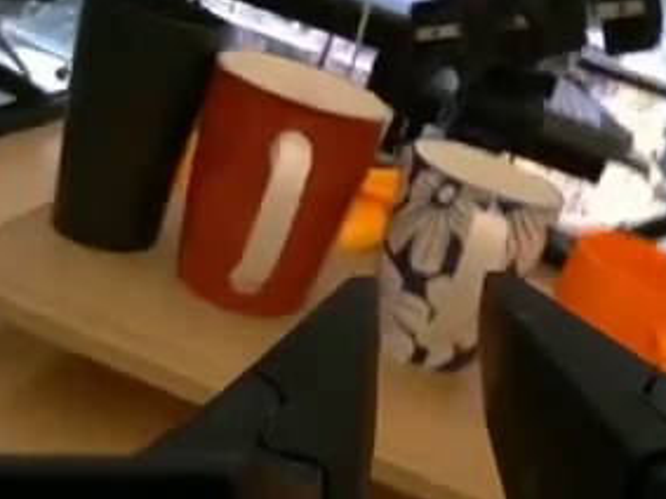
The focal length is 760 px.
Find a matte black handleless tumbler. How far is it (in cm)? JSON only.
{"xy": [149, 43], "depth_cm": 36.4}
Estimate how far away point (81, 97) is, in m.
0.380
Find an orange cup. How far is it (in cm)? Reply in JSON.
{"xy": [629, 288], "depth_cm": 37.6}
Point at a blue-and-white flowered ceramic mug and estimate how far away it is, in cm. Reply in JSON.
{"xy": [478, 208], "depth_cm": 35.9}
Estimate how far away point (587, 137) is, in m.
1.140
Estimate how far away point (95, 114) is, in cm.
37.8
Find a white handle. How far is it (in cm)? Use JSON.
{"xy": [290, 149], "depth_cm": 33.6}
